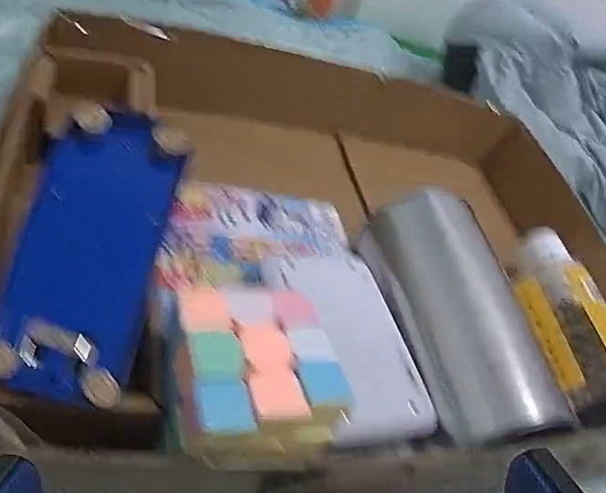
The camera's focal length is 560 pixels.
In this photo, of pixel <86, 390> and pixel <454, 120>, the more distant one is pixel <454, 120>.
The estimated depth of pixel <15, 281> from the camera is 21.5 cm.
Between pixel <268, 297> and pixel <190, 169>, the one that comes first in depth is pixel <268, 297>.
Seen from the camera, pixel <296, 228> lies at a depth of 37.1 cm.
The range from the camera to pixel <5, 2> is 61.4 cm.
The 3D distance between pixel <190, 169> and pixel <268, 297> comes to 23.3 cm.
